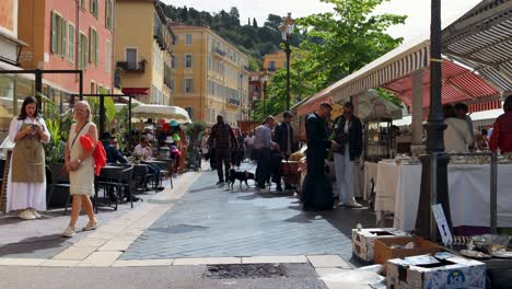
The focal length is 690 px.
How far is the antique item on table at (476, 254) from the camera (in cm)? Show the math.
Edges: (459, 251), (490, 257)
Physical size ≈ 27.5 cm
Size in the image = √((490 - 459)² + (257 - 251)²) = 32 px
Distance from the camera = focal length · physical size / size in the image = 690 · 27.5 / 32 = 593.0 cm
